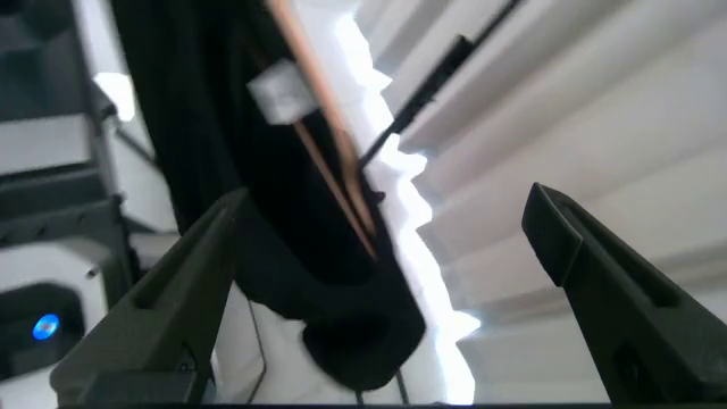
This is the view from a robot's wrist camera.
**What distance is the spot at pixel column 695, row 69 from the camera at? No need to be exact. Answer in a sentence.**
The camera is separated from the spot at pixel column 695, row 69 by 26 inches.

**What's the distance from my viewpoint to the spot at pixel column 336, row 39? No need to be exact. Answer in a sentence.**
By my estimate, the spot at pixel column 336, row 39 is 60 inches from the camera.

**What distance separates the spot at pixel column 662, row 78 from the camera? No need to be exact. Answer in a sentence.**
Looking through the camera, the spot at pixel column 662, row 78 is about 28 inches away.

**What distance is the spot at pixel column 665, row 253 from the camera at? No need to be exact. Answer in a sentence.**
The spot at pixel column 665, row 253 lies at roughly 28 inches from the camera.

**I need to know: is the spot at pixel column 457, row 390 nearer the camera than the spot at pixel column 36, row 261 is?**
no

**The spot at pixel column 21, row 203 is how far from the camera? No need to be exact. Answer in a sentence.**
In this image, the depth of the spot at pixel column 21, row 203 is roughly 13 inches.

